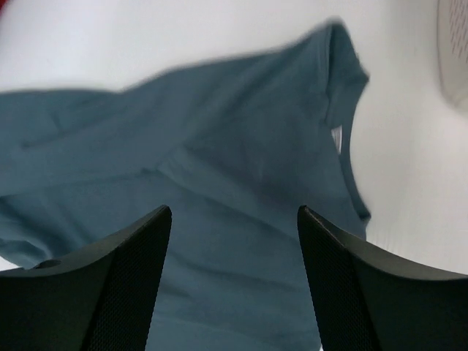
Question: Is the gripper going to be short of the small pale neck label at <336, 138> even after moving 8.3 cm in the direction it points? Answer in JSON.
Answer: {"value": true}

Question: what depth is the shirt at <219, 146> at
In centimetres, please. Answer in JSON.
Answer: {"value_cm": 33.2}

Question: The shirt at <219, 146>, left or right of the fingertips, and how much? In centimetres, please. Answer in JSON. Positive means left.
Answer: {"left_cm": 1.9}

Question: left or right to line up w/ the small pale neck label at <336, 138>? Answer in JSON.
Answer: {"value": "right"}

